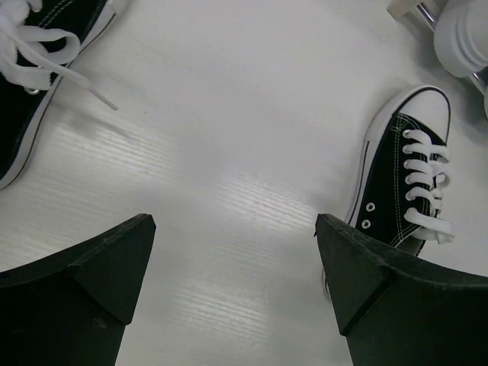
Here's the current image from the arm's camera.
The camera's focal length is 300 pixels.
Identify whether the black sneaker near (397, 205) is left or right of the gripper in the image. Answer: Right!
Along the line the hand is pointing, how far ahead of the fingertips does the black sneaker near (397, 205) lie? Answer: Approximately 8.1 centimetres.
